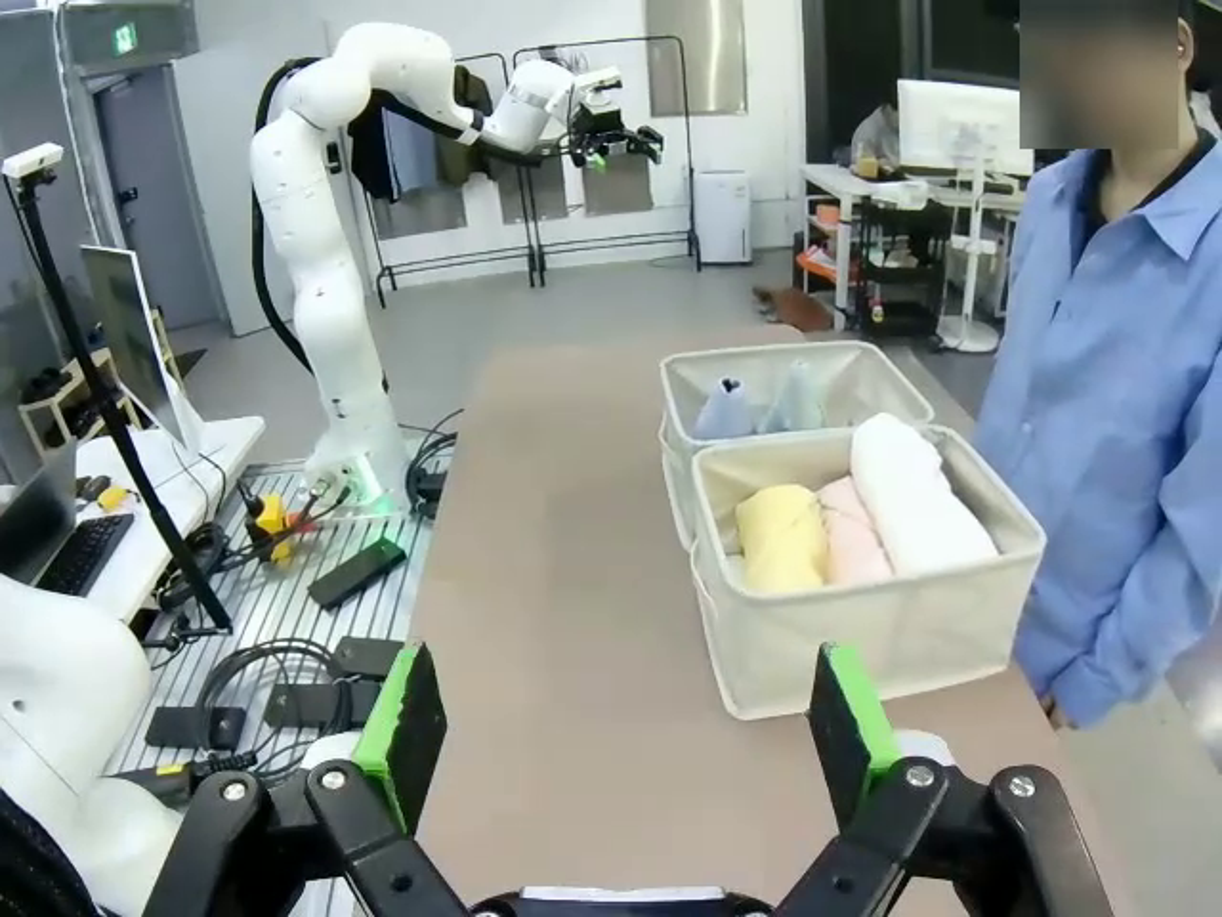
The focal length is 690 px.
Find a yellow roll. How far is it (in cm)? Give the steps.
Pixel: (783, 535)
Edges: (742, 546), (823, 532)
Size in pixels = sqrt((823 - 742)**2 + (546 - 532)**2) = 82 px
Real size ~ 8.1 cm
Distance from the camera = focal length * real size / size in pixels = 690 * 8.1 / 82 = 68.2 cm
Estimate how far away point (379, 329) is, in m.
4.031
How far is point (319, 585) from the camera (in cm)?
95.7
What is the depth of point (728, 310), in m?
3.764
